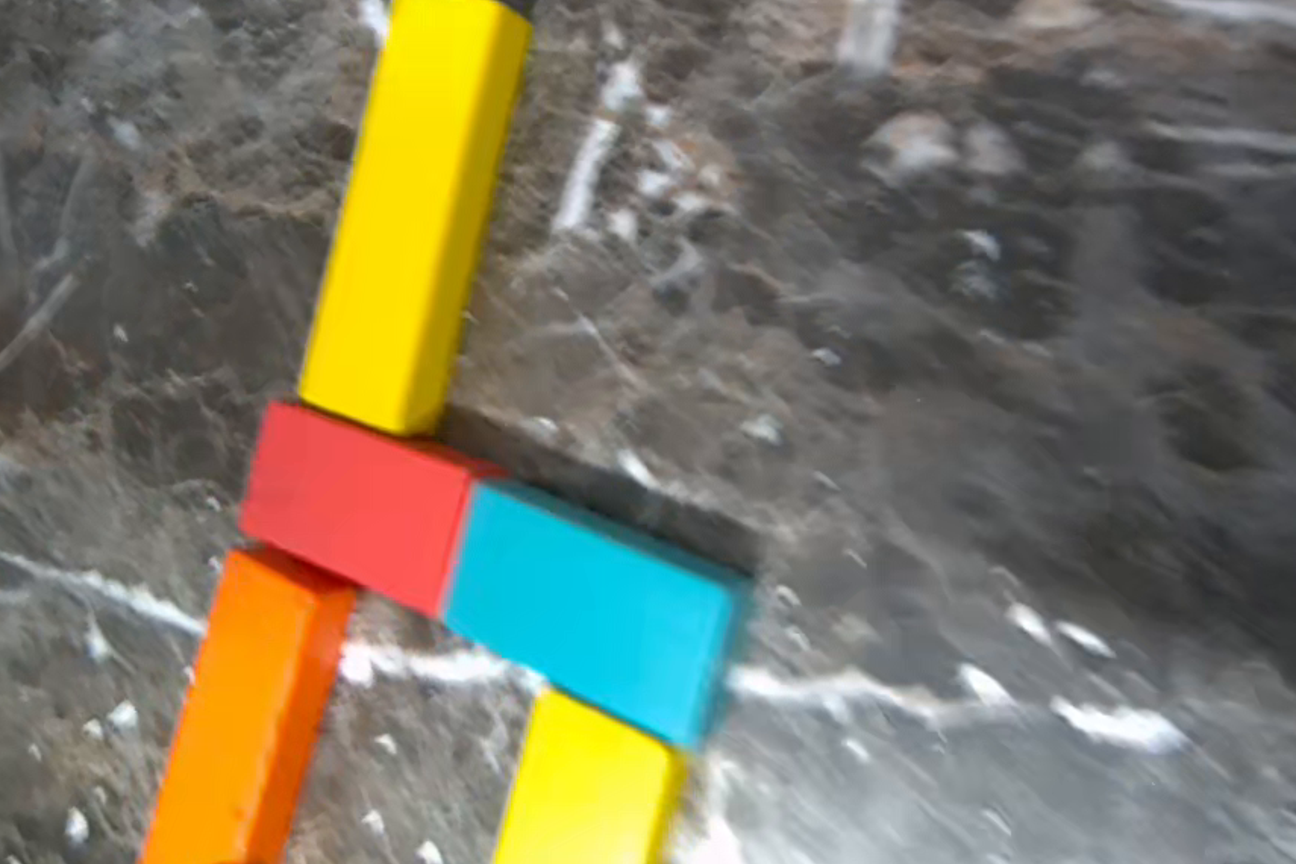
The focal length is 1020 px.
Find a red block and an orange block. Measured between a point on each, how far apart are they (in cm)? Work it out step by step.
Red block: at (355, 499), depth ≈ 22.2 cm
Orange block: at (244, 738), depth ≈ 22.8 cm
Offset across the image ≈ 5.7 cm
Depth offset = 22.8 − 22.2 = 0.6 cm
Straight-line distance = √(offset across the image² + depth offset²) = √(5.7² + 0.6²) = 5.7 cm
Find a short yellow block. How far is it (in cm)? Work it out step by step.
Location: (416, 214)
Edge pixels: (346, 193), (485, 226)
Apparent size = √((485 − 346)² + (226 − 193)²) = 143 px
Actual size ≈ 3.3 cm
Distance = focal length × actual size ÷ apparent size = 1020 × 3.3 ÷ 143 = 23.5 cm
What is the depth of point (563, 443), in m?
0.220
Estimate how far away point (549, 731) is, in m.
0.198
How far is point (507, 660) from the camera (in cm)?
22.0
